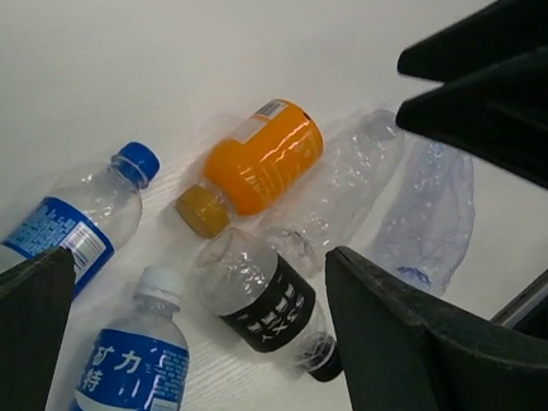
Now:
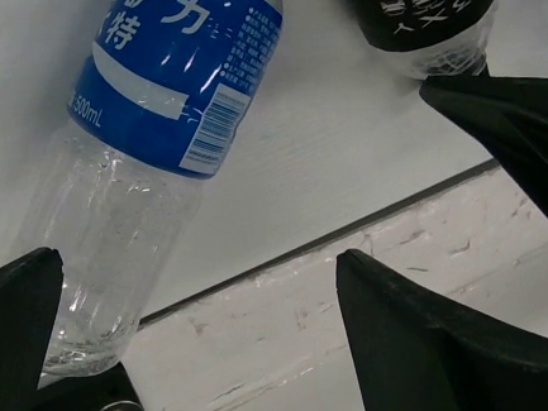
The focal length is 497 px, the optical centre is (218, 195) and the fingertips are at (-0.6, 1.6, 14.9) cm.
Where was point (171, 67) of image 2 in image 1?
[124, 395]
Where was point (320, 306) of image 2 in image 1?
out of view
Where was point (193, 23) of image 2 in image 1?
[132, 366]
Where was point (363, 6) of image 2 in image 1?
[241, 330]
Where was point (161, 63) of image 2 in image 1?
[118, 394]
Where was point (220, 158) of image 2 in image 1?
out of view
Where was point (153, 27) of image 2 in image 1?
[110, 373]
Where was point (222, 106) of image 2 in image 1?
out of view
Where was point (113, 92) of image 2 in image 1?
out of view
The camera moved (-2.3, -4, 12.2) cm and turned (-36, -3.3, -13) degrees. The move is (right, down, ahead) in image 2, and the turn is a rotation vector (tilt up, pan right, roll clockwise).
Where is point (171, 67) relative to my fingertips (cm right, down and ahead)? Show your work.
Same point in image 1: (124, 395)
Lens distortion: small
With the camera's turn undone = (124, 395) rotated by (36, 3.3, 13) degrees = (151, 50)
Parallax in x = 151 - 171 = -20 px
Pixels from centre = 151 - 218 = -67 px
Depth = (focal length × move right - pixels from centre × move ahead) / parallax = (497 × (-2.3) - (-67) × 12.2) / (-20) = (-1143.1 - (-817.4)) / (-20) = -325.7 / (-20) = 16.3 cm
Right of the camera = (x - centre x) × depth / focal length = (171 - 218) × 16.3 / 497 = -1.5 cm
Down from the camera = (y - centre y) × depth / focal length = (67 - 195) × 16.3 / 497 = -4.2 cm
From the fingertips = (right, down, depth) - fingertips = (-1.5, -4.2, 16.3) - (-0.6, 1.6, 14.9) = (-0.9, -5.8, 1.4) cm
Between the fingers? no
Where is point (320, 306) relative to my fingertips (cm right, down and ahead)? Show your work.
Same point in image 1: out of view, so can't triangulate
Depth by eye ≈ 31.8 cm
Right of the camera = (x - centre x) × depth / focal length = (320 - 218) × 31.8 / 497 = 6.5 cm
Down from the camera = (y - centre y) × depth / focal length = (306 - 195) × 31.8 / 497 = 7.1 cm
From the fingertips = (right, down, depth) - fingertips = (6.5, 7.1, 31.8) - (-0.6, 1.6, 14.9) = (7.1, 5.5, 16.9) cm
Between the fingers? no
